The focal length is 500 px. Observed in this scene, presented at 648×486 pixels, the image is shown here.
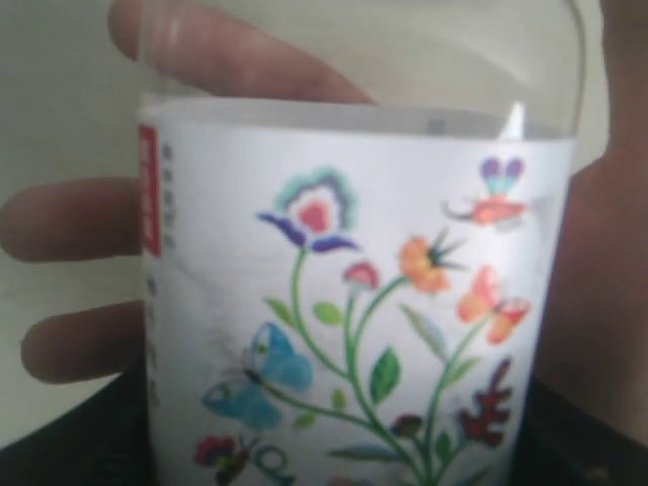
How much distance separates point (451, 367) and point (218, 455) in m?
0.032

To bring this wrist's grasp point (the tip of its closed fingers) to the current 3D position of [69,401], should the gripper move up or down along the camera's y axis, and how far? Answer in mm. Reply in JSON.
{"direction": "down", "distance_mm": 44}

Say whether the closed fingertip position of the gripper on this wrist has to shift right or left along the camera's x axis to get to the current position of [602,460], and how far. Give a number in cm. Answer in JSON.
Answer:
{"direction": "right", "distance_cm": 3.6}

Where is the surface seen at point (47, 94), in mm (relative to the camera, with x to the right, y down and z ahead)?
(-109, -51, 200)

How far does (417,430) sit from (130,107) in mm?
176

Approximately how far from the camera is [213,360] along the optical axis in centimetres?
6.4

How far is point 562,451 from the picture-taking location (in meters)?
0.068

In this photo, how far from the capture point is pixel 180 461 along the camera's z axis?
2.66 inches

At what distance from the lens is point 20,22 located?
0.646 feet

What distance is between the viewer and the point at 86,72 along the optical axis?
0.650 feet

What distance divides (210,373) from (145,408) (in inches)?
0.88

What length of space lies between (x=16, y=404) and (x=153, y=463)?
192 mm

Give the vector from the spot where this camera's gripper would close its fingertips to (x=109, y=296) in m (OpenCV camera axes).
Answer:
(-0.087, -0.002, 0.087)

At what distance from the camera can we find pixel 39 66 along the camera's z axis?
0.651ft

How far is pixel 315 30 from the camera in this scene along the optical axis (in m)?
0.188

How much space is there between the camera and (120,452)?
0.067m

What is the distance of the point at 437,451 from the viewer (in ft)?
0.216

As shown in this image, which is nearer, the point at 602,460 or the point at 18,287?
the point at 602,460

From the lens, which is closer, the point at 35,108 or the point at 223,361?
the point at 223,361

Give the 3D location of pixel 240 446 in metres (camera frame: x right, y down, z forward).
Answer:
(-0.011, 0.028, 0.064)

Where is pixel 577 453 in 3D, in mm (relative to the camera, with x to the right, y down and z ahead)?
(33, 30, 66)

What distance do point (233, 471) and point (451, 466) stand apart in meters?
0.029

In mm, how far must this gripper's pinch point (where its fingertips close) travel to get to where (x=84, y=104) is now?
146

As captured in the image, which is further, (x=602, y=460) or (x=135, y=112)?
(x=135, y=112)
